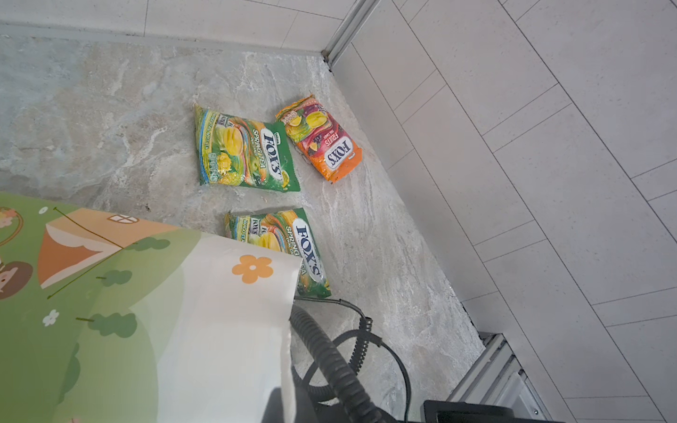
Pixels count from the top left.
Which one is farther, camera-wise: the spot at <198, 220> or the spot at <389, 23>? The spot at <389, 23>.
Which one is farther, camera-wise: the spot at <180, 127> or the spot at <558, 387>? The spot at <558, 387>.
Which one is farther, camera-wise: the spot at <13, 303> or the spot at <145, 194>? The spot at <145, 194>.
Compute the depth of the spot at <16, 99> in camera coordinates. 12.5 inches.
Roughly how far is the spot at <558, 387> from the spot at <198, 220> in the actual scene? 28.3 inches.
